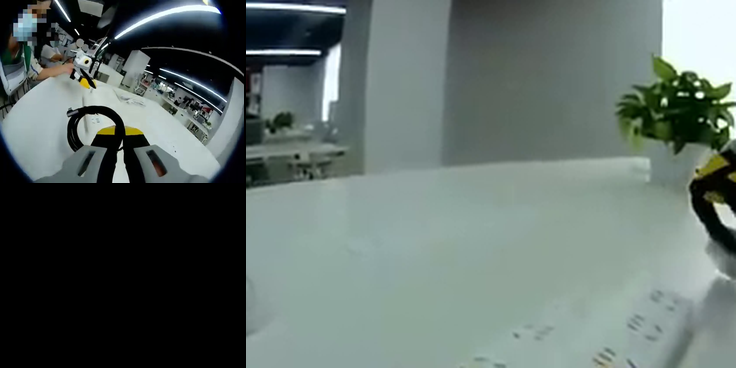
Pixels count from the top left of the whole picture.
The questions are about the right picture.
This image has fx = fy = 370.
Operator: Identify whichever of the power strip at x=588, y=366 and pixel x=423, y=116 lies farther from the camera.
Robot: Pixel x=423, y=116, I'd say.
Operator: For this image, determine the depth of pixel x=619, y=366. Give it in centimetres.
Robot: It's about 16.7 cm away.
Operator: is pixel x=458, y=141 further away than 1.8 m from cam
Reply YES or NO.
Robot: YES
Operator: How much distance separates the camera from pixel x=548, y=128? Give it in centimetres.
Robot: Roughly 289.9 cm from the viewpoint.
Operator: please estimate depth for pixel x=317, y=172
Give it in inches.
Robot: The camera is 114.7 in from pixel x=317, y=172.
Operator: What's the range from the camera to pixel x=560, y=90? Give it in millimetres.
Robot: Depth: 2799 mm.
